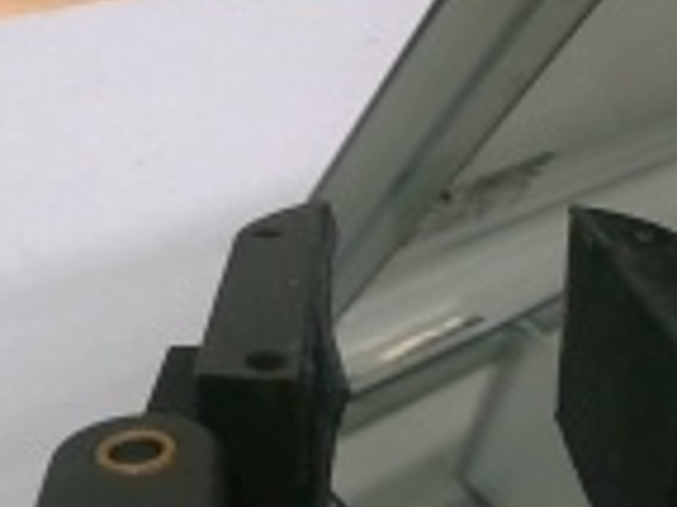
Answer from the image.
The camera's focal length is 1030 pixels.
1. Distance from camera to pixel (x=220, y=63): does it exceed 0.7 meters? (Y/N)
N
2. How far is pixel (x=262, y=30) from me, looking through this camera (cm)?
31.9 centimeters
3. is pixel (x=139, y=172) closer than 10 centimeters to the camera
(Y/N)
N
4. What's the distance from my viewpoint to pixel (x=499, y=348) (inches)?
6.8 inches
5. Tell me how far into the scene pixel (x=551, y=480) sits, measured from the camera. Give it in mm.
175 millimeters
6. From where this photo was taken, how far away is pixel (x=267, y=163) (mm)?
264 millimeters
